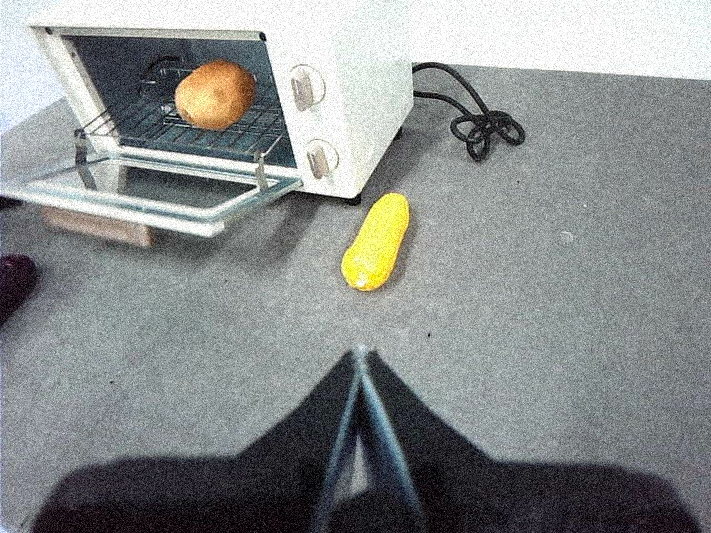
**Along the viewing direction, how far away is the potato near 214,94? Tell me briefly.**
Roughly 500 mm.

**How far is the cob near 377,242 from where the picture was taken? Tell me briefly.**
Roughly 465 mm from the viewpoint.

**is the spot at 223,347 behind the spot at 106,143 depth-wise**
no

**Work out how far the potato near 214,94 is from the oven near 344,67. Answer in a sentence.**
My estimate is 141 mm.

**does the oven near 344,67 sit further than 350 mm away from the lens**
yes

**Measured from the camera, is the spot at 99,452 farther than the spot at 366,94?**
no

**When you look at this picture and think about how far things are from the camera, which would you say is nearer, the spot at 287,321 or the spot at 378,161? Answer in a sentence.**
The spot at 287,321 is nearer.

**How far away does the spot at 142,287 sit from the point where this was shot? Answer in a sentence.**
I'd estimate 512 mm.

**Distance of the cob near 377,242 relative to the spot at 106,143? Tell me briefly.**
Around 389 mm, point to point.

